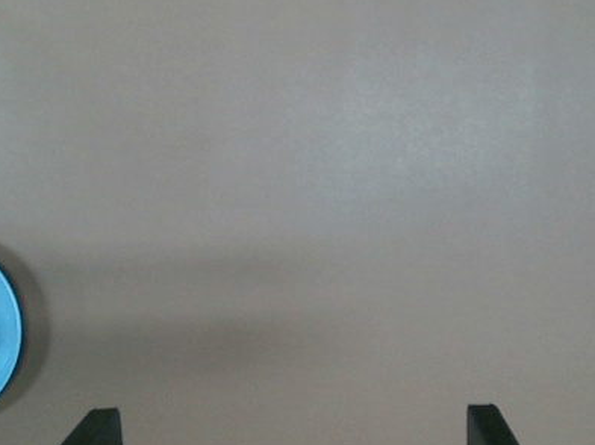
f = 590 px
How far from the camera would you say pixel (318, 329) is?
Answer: Roughly 610 mm.
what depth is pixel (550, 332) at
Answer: Roughly 600 mm.
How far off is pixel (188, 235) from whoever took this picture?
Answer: Roughly 608 mm.
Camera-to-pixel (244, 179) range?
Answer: Roughly 602 mm.
